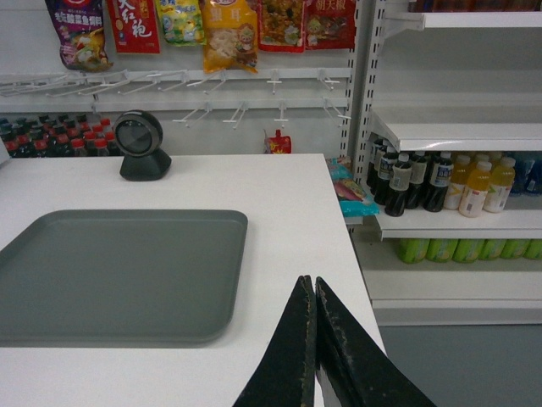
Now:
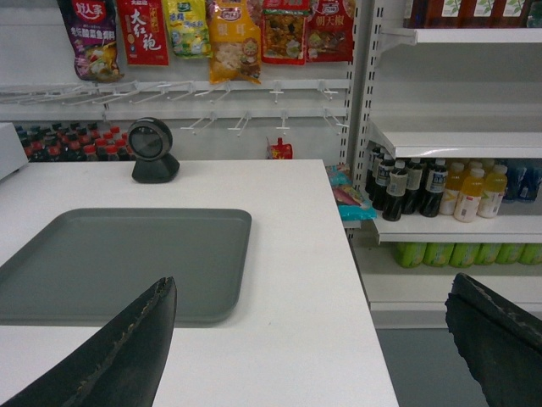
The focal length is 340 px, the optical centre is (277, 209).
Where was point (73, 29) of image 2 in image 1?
[57, 14]
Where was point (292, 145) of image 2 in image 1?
[291, 137]
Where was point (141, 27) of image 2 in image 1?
[130, 12]
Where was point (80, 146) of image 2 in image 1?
[68, 139]
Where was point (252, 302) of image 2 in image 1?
[249, 317]
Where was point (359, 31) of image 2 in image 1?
[361, 16]
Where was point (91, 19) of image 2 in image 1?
[76, 4]
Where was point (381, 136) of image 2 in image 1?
[384, 127]
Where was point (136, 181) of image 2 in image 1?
[125, 179]
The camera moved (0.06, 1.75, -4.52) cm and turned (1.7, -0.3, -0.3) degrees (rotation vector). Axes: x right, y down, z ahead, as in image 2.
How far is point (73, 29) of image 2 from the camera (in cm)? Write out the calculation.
In image 1: (57, 14)
Lens distortion: small
Without the rotation = (57, 14) rotated by (-1.7, 0.3, 0.3) degrees = (64, 27)
Shift in x = 64 - 73 = -9 px, too small to triangulate
Depth by eye ≈ 106.6 cm
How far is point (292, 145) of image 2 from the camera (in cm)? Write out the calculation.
In image 1: (291, 137)
Lens distortion: small
Without the rotation = (291, 137) rotated by (-1.7, 0.3, 0.3) degrees = (293, 148)
Shift in y = 148 - 145 = 3 px, too small to triangulate
Depth by eye ≈ 131.1 cm
